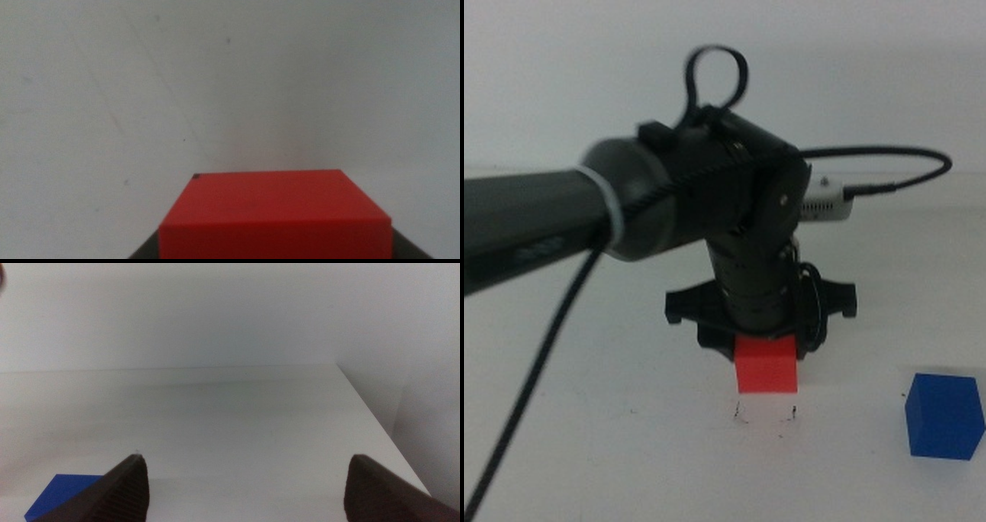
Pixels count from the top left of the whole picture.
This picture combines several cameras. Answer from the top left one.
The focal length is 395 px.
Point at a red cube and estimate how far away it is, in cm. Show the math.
Pixel: (275, 234)
Opposite edges: (159, 236), (392, 236)
Apparent span = 392 - 159 = 233 px
Real span ≈ 5.7 cm
Depth = focal length · real span / apparent span = 395 · 5.7 / 233 = 9.7 cm
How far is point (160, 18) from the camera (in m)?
0.169
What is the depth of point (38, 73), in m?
0.165
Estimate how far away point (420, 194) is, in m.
0.186
